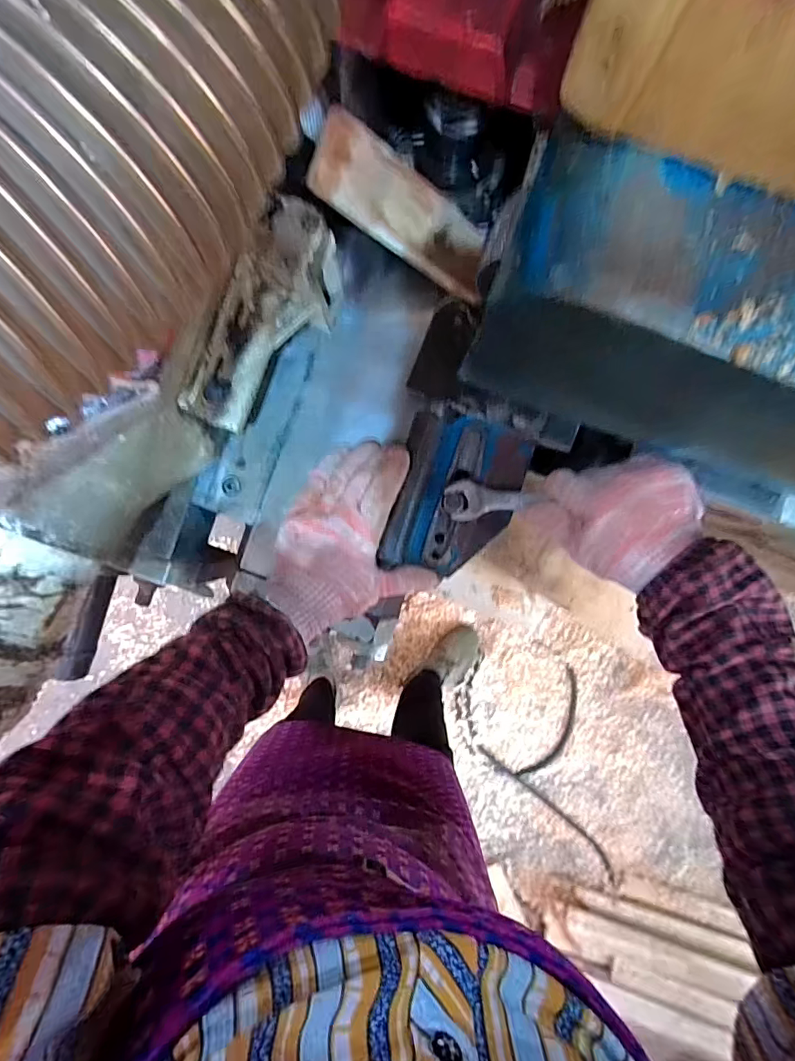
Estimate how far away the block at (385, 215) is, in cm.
36.3
